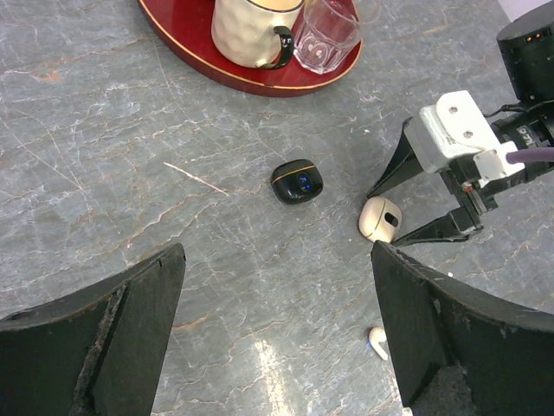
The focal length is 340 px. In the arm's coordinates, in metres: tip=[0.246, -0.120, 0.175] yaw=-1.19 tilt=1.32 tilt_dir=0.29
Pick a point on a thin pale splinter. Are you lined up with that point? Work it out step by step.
Thin pale splinter: at (166, 164)
Going straight down, the gripper lands at: (217, 307)
Error right in the image ≈ -0.059 m
Error up in the image ≈ 0.130 m
Image right, in the arm's axes = (cos(yaw), sin(yaw)) = (cos(-1.19), sin(-1.19)) = (0.372, -0.928)
Image up, in the arm's axes = (-sin(yaw), cos(yaw)) = (0.928, 0.372)
Move = error right * image right + error up * image up = -0.059 * (0.372, -0.928) + 0.130 * (0.928, 0.372) = (0.099, 0.103) m
Goal = tip + move = (0.246, -0.120) + (0.099, 0.103) = (0.345, -0.017) m
Length of the move = sqrt(0.099^2 + 0.103^2) = 0.143 m
Lined up (within 0.02 m)? 0.143 >= 0.02, so no
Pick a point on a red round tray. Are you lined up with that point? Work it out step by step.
Red round tray: at (182, 22)
Going straight down, the gripper lands at: (217, 307)
Error right in the image ≈ -0.068 m
Error up in the image ≈ 0.316 m
Image right, in the arm's axes = (cos(yaw), sin(yaw)) = (cos(-1.19), sin(-1.19)) = (0.372, -0.928)
Image up, in the arm's axes = (-sin(yaw), cos(yaw)) = (0.928, 0.372)
Move = error right * image right + error up * image up = -0.068 * (0.372, -0.928) + 0.316 * (0.928, 0.372) = (0.268, 0.181) m
Goal = tip + move = (0.246, -0.120) + (0.268, 0.181) = (0.514, 0.061) m
Length of the move = sqrt(0.268^2 + 0.181^2) = 0.323 m
Lined up (within 0.02 m)? 0.323 >= 0.02, so no
